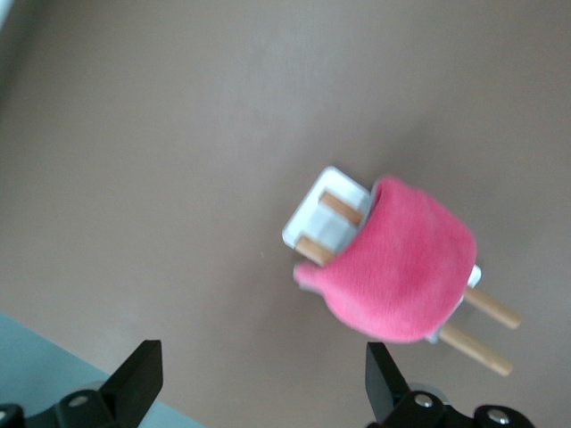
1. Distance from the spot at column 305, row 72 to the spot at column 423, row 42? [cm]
about 13.5 centimeters
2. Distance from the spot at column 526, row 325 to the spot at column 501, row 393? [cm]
about 10.4 centimeters
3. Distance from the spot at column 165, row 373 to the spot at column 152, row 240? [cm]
about 18.3 centimeters
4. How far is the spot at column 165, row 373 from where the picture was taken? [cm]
about 45.9 centimeters
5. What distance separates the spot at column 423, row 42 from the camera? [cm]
about 38.3 centimeters
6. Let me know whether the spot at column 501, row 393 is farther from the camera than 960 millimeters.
no
